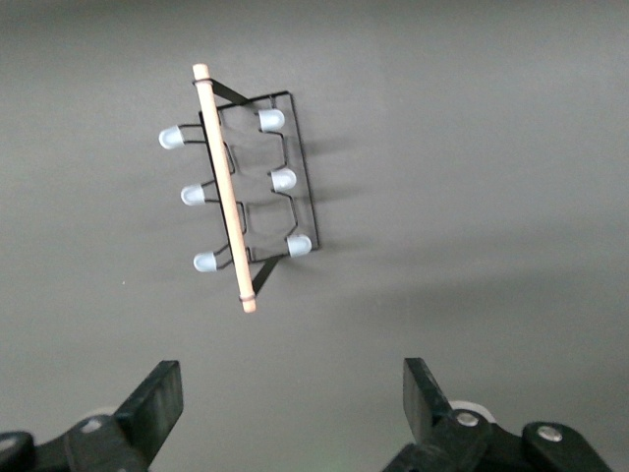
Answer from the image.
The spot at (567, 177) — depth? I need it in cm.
52.8
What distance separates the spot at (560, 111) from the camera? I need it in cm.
51.2
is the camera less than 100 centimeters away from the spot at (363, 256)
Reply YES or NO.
YES.
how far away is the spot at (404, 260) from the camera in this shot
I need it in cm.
56.4
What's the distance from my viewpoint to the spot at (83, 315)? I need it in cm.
61.2
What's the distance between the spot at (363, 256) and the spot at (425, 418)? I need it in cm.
44.9
